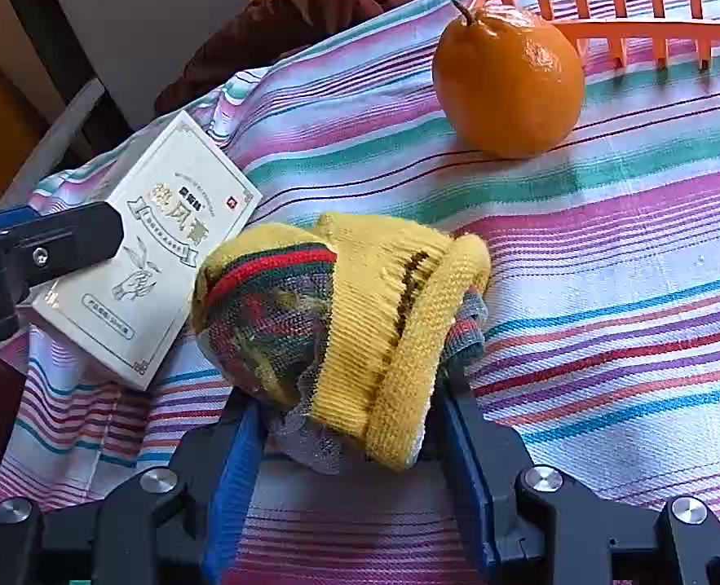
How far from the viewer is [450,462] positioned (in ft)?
0.33

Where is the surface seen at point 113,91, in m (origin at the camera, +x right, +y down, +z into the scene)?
(-0.512, -0.409, 0.891)

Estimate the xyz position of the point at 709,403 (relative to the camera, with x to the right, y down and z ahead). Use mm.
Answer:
(79, 27, 92)

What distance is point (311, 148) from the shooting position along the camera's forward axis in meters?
0.22

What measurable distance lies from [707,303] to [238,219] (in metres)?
0.17

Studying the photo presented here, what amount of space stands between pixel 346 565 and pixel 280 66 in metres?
0.30

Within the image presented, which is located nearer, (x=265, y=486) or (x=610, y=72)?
(x=265, y=486)

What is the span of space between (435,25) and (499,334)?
0.20m

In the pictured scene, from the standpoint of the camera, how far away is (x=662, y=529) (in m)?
0.07

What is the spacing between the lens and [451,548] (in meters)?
0.10

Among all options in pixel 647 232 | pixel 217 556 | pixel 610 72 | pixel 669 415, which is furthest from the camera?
pixel 610 72

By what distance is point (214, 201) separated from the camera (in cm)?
18.3

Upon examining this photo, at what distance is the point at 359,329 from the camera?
9.7 cm

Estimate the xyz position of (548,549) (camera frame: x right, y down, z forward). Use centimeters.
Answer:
(2.8, 3.9, 6.4)

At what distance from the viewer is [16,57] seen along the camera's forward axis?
1075 mm

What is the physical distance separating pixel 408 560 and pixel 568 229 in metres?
0.10

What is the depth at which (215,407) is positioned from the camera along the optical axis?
153 mm

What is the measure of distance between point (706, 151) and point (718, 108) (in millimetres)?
25

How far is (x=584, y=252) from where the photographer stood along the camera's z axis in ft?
0.43

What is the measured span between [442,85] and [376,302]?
0.09 meters

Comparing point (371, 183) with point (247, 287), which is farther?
point (371, 183)

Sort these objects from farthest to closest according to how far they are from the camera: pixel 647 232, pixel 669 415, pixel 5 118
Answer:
pixel 5 118
pixel 647 232
pixel 669 415
